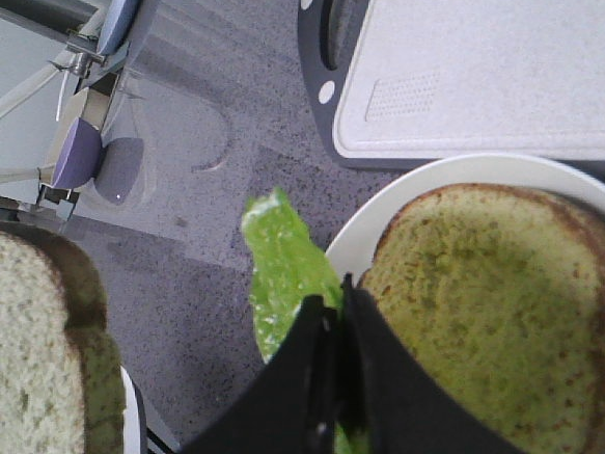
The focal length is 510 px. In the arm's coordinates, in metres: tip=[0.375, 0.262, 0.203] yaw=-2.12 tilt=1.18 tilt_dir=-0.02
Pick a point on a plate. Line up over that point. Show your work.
Plate: pixel (351, 248)
Spot straight below the gripper: (504, 371)
Gap right in the image ≈ -0.077 m
Gap up in the image ≈ 0.072 m
Image right, in the arm's axes = (cos(yaw), sin(yaw)) = (cos(-2.12), sin(-2.12)) = (-0.522, -0.853)
Image up, in the arm's axes = (-sin(yaw), cos(yaw)) = (0.853, -0.522)
Move = gap right × image right + gap up × image up = -0.077 × (-0.522, -0.853) + 0.072 × (0.853, -0.522) = (0.102, 0.028) m
Target = tip + move = (0.375, 0.262) + (0.102, 0.028) = (0.477, 0.290) m
Length of the move = √(0.102² + 0.028²) = 0.106 m
Lined up before moving (within 0.02 m)? 0.106 ≥ 0.02, so no
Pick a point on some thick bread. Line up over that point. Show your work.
Thick bread: pixel (517, 297)
Spot straight below the gripper: (504, 371)
Gap right in the image ≈ 0.010 m
Gap up in the image ≈ 0.019 m
Image right, in the arm's axes = (cos(yaw), sin(yaw)) = (cos(-2.12), sin(-2.12)) = (-0.522, -0.853)
Image up, in the arm's axes = (-sin(yaw), cos(yaw)) = (0.853, -0.522)
Move = gap right × image right + gap up × image up = 0.010 × (-0.522, -0.853) + 0.019 × (0.853, -0.522) = (0.011, -0.018) m
Target = tip + move = (0.375, 0.262) + (0.011, -0.018) = (0.386, 0.244) m
Length of the move = √(0.011² + (-0.018)²) = 0.021 m
Lined up before moving (within 0.02 m)? 0.021 ≥ 0.02, so no
